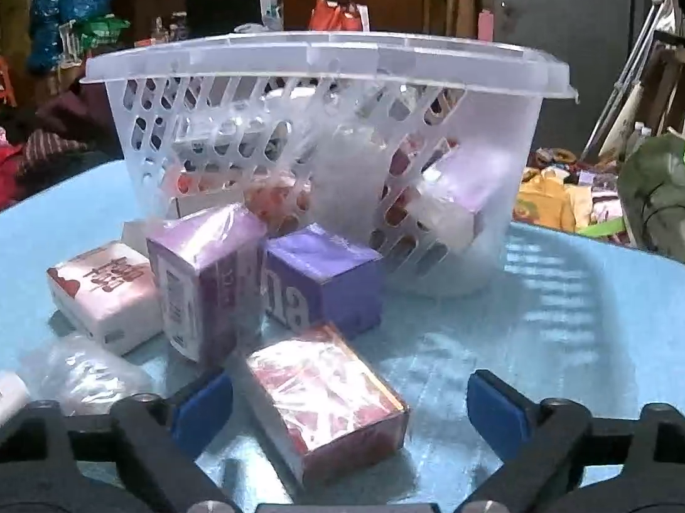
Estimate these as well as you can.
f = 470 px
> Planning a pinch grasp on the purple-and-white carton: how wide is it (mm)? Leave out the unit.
44
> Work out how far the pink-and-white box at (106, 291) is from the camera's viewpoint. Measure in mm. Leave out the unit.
198
